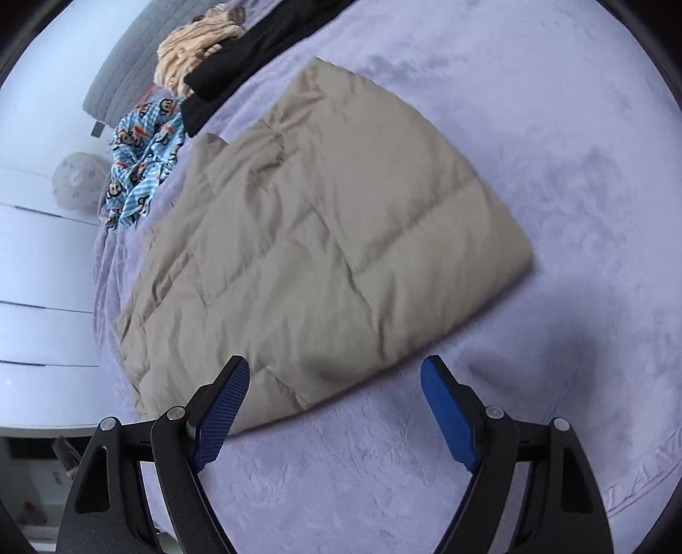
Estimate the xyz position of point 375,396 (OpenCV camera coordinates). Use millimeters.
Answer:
(31, 79, 183)

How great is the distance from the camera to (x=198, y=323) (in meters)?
0.198

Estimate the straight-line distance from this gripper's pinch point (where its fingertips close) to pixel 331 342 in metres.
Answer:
0.015

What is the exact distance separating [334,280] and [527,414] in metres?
0.151

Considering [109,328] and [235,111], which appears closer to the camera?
[235,111]

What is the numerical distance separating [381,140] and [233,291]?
0.467ft

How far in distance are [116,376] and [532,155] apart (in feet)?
3.082

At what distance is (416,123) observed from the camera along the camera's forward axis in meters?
0.126

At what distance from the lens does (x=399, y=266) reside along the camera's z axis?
0.420 ft

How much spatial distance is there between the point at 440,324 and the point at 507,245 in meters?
0.054

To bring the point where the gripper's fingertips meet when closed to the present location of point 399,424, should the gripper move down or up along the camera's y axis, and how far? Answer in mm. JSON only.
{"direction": "down", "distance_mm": 61}

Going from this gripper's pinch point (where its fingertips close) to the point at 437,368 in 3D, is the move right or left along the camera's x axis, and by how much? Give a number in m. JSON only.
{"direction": "right", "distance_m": 0.043}

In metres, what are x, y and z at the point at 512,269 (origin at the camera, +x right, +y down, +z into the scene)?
(0.091, -0.010, 0.110)

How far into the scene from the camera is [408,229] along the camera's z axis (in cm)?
12.6

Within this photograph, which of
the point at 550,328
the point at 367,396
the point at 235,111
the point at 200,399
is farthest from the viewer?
the point at 235,111

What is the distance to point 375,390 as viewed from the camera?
0.184 meters

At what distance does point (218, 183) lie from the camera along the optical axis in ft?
0.761

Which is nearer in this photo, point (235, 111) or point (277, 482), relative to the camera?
point (277, 482)

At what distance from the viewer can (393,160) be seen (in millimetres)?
131

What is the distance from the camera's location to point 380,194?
134 millimetres

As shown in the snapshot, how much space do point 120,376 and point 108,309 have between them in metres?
0.207

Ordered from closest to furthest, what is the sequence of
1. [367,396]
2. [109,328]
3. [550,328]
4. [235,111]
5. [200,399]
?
1. [200,399]
2. [550,328]
3. [367,396]
4. [235,111]
5. [109,328]

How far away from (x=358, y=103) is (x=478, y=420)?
19.6cm

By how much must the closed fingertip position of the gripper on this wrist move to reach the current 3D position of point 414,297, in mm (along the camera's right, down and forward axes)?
(39, -33, -4)

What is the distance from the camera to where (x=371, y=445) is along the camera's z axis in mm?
177

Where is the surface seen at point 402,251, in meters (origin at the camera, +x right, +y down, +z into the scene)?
(0.035, -0.020, 0.127)

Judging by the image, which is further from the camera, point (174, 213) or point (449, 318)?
point (174, 213)
